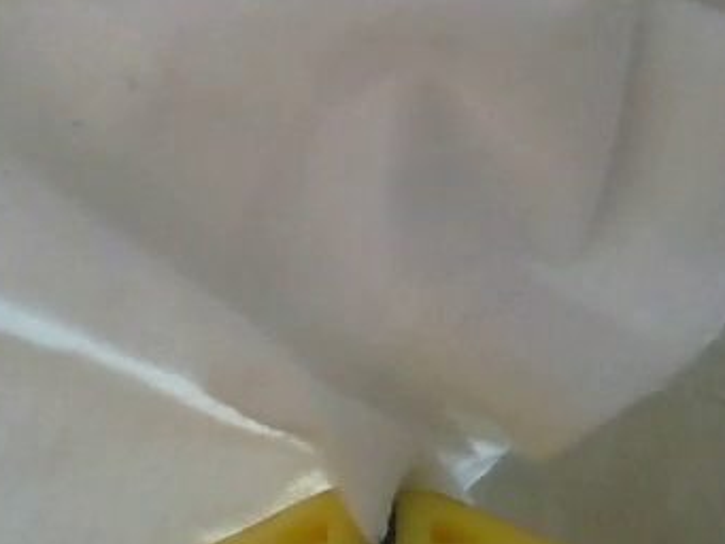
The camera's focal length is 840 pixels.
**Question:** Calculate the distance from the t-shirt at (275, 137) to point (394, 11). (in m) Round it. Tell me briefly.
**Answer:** They're about 0.02 metres apart.

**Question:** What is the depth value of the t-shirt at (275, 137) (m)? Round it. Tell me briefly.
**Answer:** That's 0.10 metres.

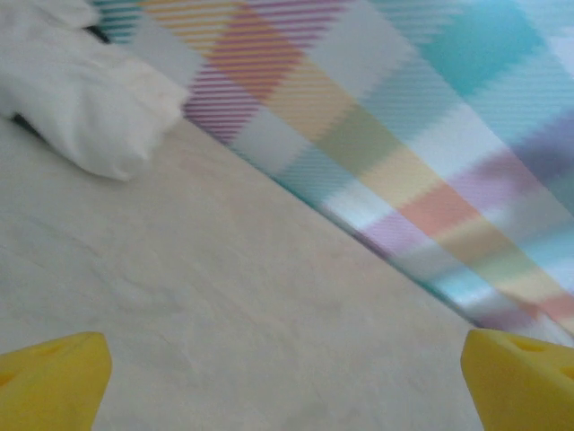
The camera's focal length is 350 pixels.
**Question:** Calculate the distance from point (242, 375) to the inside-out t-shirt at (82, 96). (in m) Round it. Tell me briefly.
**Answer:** They're about 0.33 metres apart.

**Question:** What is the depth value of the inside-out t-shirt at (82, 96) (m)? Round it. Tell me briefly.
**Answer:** That's 0.36 metres.

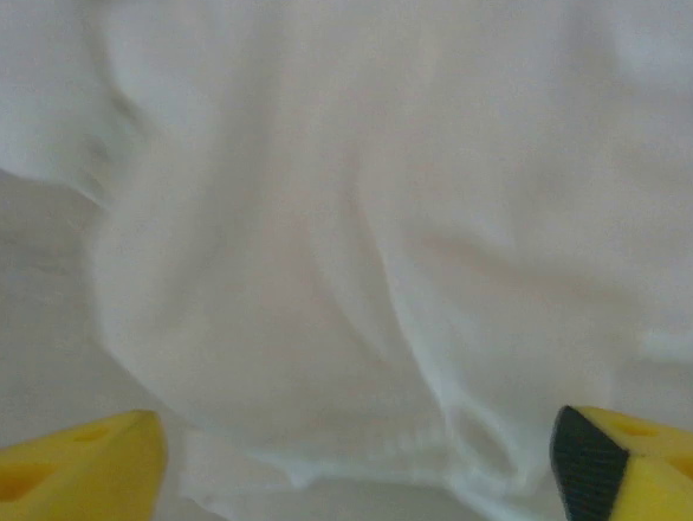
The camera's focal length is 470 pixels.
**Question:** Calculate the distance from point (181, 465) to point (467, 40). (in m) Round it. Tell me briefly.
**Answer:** They're about 0.19 metres apart.

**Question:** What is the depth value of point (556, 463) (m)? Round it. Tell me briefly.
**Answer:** That's 0.09 metres.

